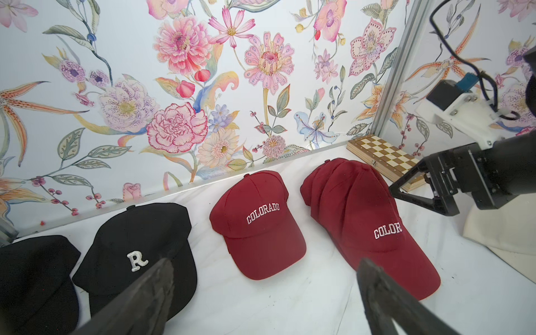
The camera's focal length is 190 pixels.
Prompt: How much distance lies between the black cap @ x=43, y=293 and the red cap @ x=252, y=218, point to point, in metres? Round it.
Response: About 0.37 m, straight-line.

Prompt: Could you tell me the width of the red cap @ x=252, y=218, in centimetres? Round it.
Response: Close to 15 cm.

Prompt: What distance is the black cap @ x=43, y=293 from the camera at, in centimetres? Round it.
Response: The black cap @ x=43, y=293 sits about 32 cm away.

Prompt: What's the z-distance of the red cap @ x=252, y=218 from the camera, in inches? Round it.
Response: That's 15 in.

